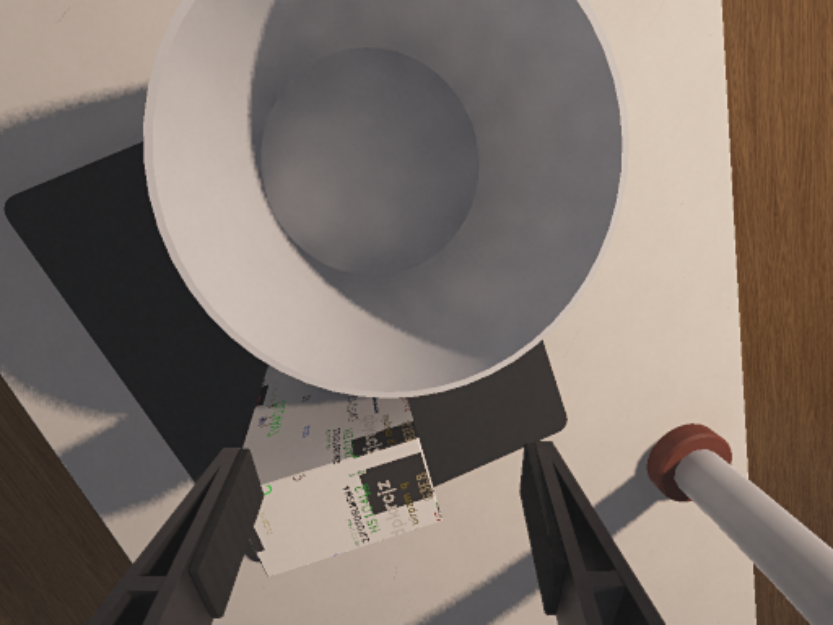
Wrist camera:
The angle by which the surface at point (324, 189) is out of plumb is 90 degrees.
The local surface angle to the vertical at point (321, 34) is 7 degrees.
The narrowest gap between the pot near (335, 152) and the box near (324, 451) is 0.5 in.
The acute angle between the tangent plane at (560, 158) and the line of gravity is 5 degrees.
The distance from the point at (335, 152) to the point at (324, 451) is 9.4 in.
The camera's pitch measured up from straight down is 21 degrees.
